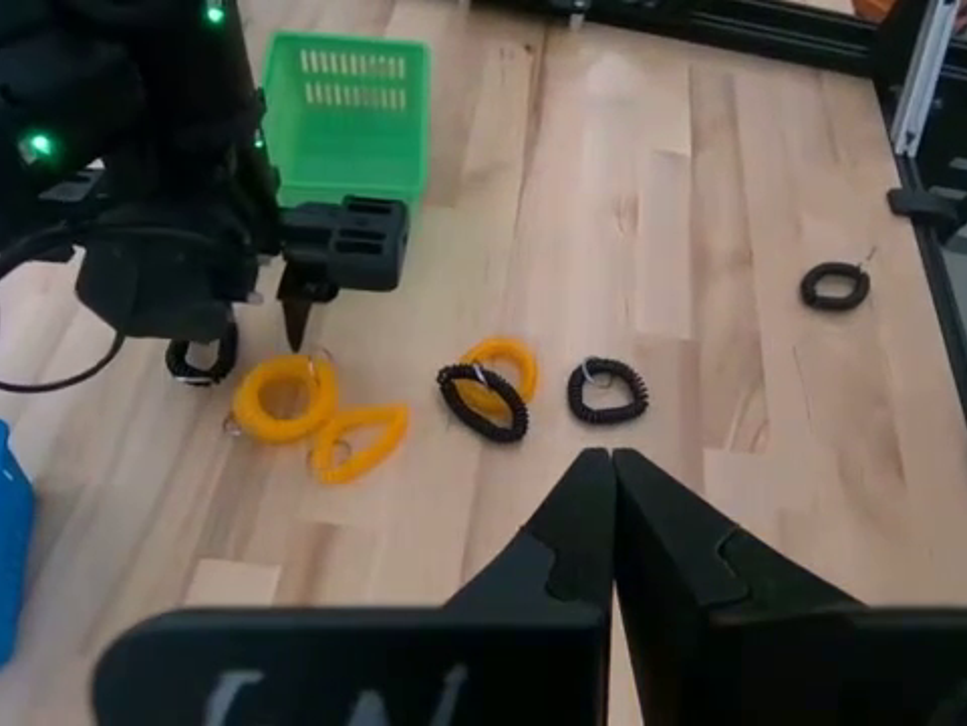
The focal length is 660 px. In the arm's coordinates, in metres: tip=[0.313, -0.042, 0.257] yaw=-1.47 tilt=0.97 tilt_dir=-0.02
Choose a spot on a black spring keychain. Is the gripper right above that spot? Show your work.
Black spring keychain: pixel (603, 416)
Spot straight below the gripper: (490, 710)
Gap right in the picture ≈ 0.060 m
Gap up in the picture ≈ 0.164 m
Picture right, in the arm's axes = (cos(yaw), sin(yaw)) = (cos(-1.47), sin(-1.47)) = (0.101, -0.995)
Picture up, in the arm's axes = (-sin(yaw), cos(yaw)) = (0.995, 0.101)
Move = gap right · picture right + gap up · picture up = 0.060 · (0.101, -0.995) + 0.164 · (0.995, 0.101) = (0.169, -0.043) m
Target = tip + move = (0.313, -0.042) + (0.169, -0.043) = (0.482, -0.085) m
Distance to move = √(0.169² + (-0.043)²) = 0.174 m
Lined up (within 0.02 m)? 0.174 ≥ 0.02, so no
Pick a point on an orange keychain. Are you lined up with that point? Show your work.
Orange keychain: pixel (496, 349)
Spot straight below the gripper: (490, 710)
Gap right in the picture ≈ -0.008 m
Gap up in the picture ≈ 0.206 m
Picture right, in the arm's axes = (cos(yaw), sin(yaw)) = (cos(-1.47), sin(-1.47)) = (0.101, -0.995)
Picture up, in the arm's axes = (-sin(yaw), cos(yaw)) = (0.995, 0.101)
Move = gap right · picture right + gap up · picture up = -0.008 · (0.101, -0.995) + 0.206 · (0.995, 0.101) = (0.204, 0.029) m
Target = tip + move = (0.313, -0.042) + (0.204, 0.029) = (0.517, -0.013) m
Distance to move = √(0.204² + 0.029²) = 0.206 m
Lined up (within 0.02 m)? 0.206 ≥ 0.02, so no
